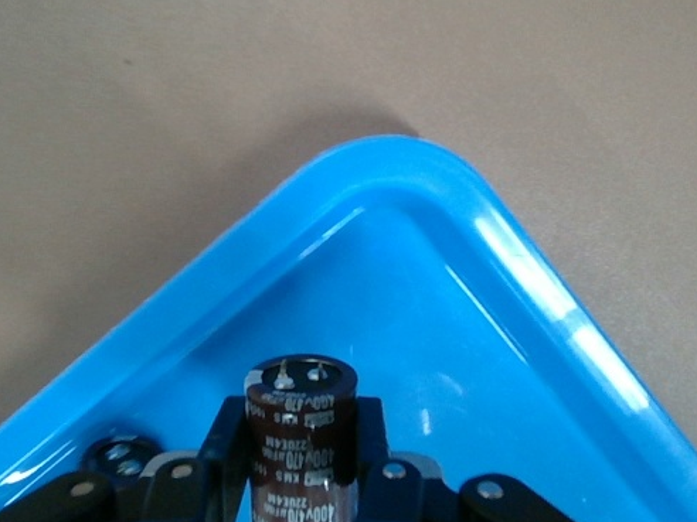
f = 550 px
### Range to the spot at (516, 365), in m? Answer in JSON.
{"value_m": 0.199}

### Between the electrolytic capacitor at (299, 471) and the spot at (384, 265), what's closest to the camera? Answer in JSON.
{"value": "electrolytic capacitor at (299, 471)"}

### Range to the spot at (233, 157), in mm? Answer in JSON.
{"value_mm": 182}

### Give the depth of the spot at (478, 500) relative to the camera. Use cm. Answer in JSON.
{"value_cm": 10.9}

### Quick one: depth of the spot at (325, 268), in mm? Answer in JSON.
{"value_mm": 189}

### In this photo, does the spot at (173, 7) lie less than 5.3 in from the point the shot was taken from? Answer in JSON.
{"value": false}

